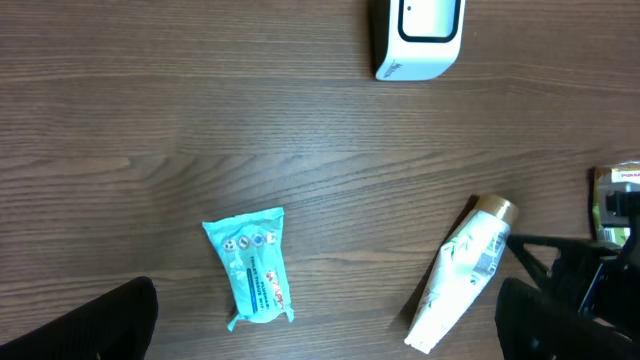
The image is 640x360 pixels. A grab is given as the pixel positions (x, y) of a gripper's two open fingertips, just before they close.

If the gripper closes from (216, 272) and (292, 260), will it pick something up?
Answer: Yes

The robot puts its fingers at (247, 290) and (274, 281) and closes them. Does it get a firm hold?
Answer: No

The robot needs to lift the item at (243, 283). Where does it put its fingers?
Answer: [[219, 278], [291, 259]]

